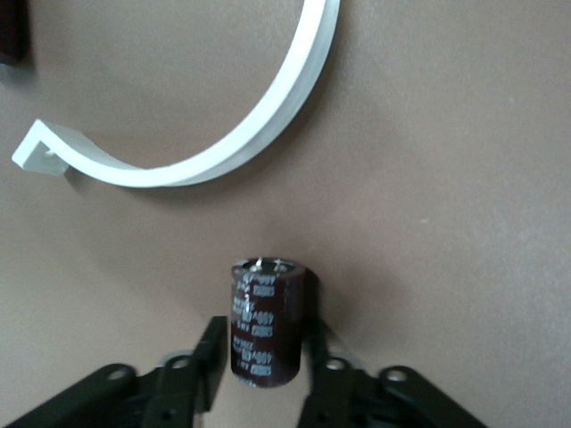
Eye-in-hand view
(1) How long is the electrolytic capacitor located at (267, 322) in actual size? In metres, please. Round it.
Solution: Around 0.05 metres.
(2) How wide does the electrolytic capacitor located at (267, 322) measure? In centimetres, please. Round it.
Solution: Around 3 centimetres.
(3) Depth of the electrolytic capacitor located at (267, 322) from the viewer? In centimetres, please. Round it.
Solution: Around 13 centimetres.
